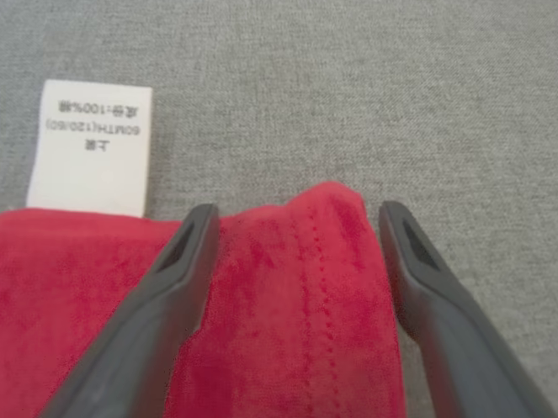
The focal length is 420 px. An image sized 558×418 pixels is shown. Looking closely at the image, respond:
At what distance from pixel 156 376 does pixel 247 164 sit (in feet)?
0.207

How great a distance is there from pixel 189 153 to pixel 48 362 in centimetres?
6.2

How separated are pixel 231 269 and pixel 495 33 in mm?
141

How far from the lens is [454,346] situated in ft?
0.225

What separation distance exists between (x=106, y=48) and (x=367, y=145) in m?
0.099

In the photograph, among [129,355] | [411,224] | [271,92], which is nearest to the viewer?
[129,355]

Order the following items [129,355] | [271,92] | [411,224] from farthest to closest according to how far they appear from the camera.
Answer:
1. [271,92]
2. [411,224]
3. [129,355]

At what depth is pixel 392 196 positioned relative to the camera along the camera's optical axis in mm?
113

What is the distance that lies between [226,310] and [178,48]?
101mm

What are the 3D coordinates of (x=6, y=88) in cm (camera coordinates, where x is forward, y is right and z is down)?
(13.8, -8.8, -3.9)

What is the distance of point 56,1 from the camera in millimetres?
168

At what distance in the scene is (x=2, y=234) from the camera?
9.7 cm

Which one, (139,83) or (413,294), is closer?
(413,294)

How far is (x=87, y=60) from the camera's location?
146 mm

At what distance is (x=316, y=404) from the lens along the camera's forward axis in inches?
3.29

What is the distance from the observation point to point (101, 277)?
95 millimetres

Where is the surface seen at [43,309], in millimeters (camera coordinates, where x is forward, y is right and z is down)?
(92, -50, 22)

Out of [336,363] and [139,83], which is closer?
[336,363]

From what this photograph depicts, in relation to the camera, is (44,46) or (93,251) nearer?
(93,251)

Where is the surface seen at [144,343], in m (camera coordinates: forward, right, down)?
(0.073, -0.023, 0.023)

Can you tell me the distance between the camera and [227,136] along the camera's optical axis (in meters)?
0.125

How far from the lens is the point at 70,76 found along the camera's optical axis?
0.460 feet

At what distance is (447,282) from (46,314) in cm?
8.4
